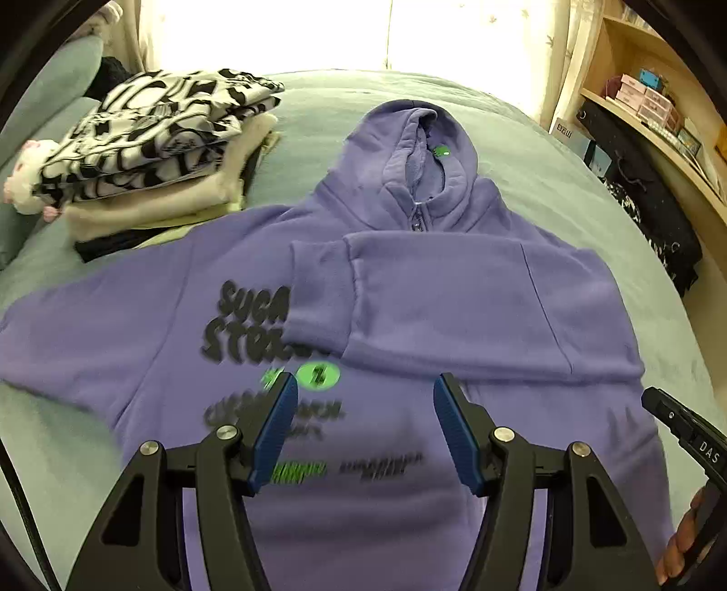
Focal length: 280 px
**Question:** Find the depth of the spot at pixel x=598, y=289. Use cm. Leave out the unit.
**Answer:** 24.4

**Question:** Checking: how far is the spot at pixel x=527, y=241 from my camera right now? Use cm. Leave out the unit.
**Answer:** 29.2

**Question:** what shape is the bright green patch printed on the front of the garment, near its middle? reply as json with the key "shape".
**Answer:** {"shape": "round"}

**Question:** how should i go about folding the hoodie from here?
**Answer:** smooth it flat, fold the outstretched sleeve in across the body, then fold the bottom up toward the hood.

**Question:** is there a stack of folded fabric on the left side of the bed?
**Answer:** yes, there's a folded pile with a black and white patterned piece on top.

**Question:** Distance, the spot at pixel x=598, y=289 to the spot at pixel x=482, y=318? Use cm. Leave out the unit.
**Answer:** 18.7

**Question:** what depth is the purple hoodie at x=409, y=500 at
Use cm. Leave out the unit.
**Answer:** 13.4

